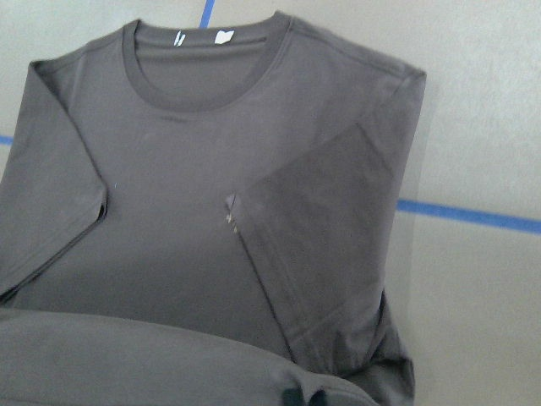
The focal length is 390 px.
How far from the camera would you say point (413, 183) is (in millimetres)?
318

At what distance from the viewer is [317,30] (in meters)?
0.377

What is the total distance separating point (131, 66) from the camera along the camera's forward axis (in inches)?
17.20

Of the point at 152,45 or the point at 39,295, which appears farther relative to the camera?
the point at 152,45

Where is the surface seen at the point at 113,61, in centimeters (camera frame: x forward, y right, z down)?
(44.6, -18.0, -16.0)

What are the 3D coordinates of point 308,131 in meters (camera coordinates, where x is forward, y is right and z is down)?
(0.353, 0.034, -0.063)

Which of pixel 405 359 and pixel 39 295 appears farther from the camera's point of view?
pixel 39 295

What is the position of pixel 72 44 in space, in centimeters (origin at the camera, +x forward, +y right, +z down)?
(47.3, -24.2, -19.1)

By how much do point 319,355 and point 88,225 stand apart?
0.864 ft

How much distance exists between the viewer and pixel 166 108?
40.8cm

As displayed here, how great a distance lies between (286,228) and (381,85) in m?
0.151

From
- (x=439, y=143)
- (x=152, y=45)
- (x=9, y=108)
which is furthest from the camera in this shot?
(x=9, y=108)

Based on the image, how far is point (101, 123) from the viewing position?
1.406 feet

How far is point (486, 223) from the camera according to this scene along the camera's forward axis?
297mm

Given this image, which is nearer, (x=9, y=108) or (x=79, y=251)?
(x=79, y=251)

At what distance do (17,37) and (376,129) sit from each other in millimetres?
480

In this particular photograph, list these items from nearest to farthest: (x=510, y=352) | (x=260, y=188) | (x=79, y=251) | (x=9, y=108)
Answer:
(x=510, y=352), (x=260, y=188), (x=79, y=251), (x=9, y=108)

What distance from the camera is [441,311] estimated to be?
0.292 meters

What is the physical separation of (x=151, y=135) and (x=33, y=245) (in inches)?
6.88

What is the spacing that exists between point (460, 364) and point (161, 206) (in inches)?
11.24

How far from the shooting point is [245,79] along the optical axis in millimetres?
388

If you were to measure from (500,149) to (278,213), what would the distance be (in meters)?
0.185

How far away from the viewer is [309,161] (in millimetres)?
345
